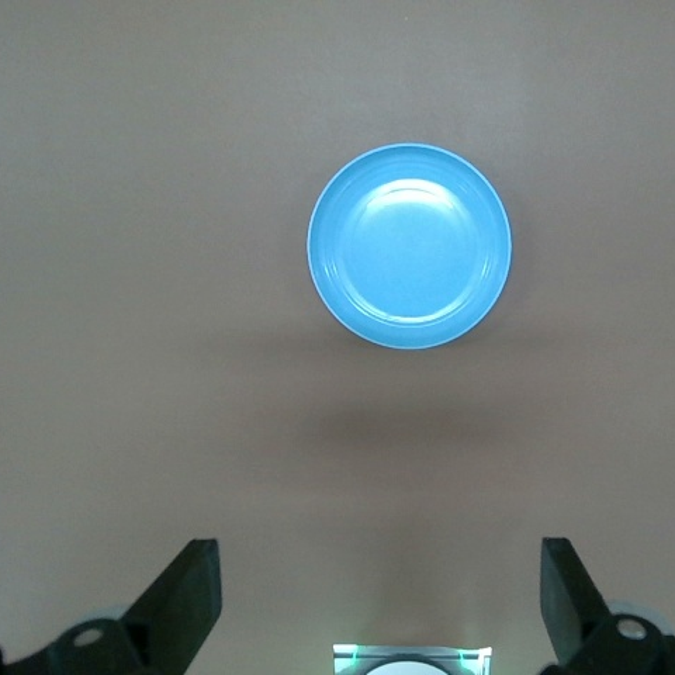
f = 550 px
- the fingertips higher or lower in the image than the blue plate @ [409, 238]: lower
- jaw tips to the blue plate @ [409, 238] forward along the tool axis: 39.4 cm
